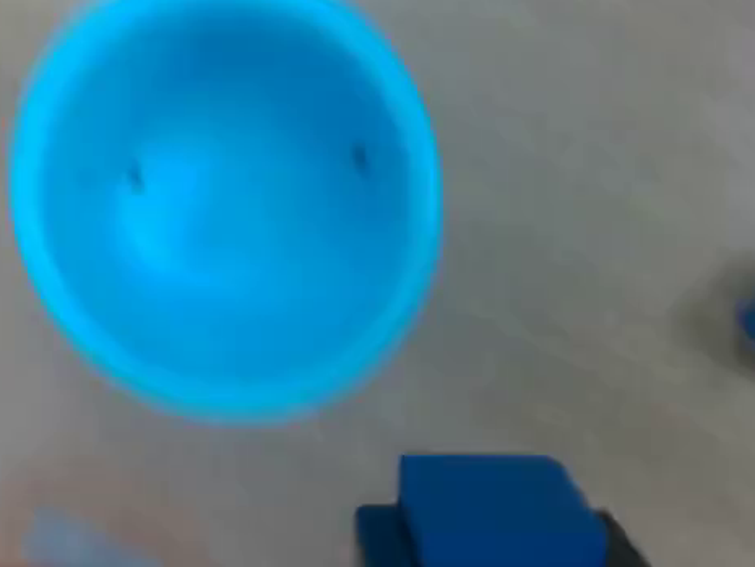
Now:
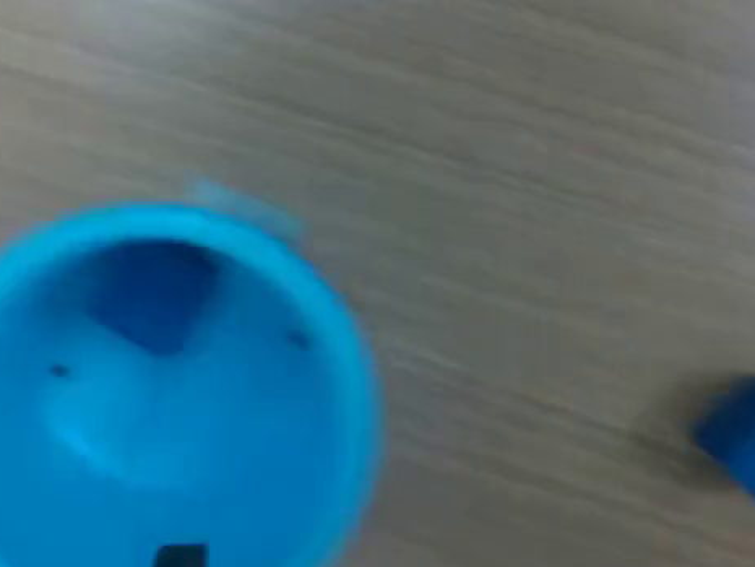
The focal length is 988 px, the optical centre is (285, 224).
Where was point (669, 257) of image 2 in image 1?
[743, 139]
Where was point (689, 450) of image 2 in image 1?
[731, 335]
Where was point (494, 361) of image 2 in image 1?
[552, 221]
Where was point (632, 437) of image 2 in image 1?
[677, 314]
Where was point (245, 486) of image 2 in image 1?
[295, 301]
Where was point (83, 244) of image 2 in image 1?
[187, 4]
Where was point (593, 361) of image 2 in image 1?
[650, 234]
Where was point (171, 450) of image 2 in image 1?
[226, 264]
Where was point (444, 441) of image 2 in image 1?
[490, 293]
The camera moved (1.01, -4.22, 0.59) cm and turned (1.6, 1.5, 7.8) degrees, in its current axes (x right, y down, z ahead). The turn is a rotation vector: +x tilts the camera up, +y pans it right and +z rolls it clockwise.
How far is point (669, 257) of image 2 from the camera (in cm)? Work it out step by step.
In image 1: (743, 139)
Lens distortion: small
Without the rotation = (743, 139) rotated by (-1.6, -1.5, -7.8) degrees = (697, 109)
Disparity in y = 109 - 257 = -148 px
Pixels from centre = 109 - 224 = -115 px
Depth = (focal length · move down - pixels from centre · move ahead) / disparity = (988 · (-4.22) - (-115) · 0.59) / (-148) = (-4169.36 - (-67.85)) / (-148) = -4101.51 / (-148) = 27.7 cm
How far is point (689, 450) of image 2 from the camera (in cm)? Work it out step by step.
In image 1: (731, 335)
Lens distortion: small
Without the rotation = (731, 335) rotated by (-1.6, -1.5, -7.8) degrees = (714, 302)
Disparity in y = 302 - 450 = -148 px
Pixels from centre = 302 - 224 = 78 px
Depth = (focal length · move down - pixels from centre · move ahead) / disparity = (988 · (-4.22) - 78 · 0.59) / (-148) = (-4169.36 - 46.02) / (-148) = -4215.38 / (-148) = 28.5 cm
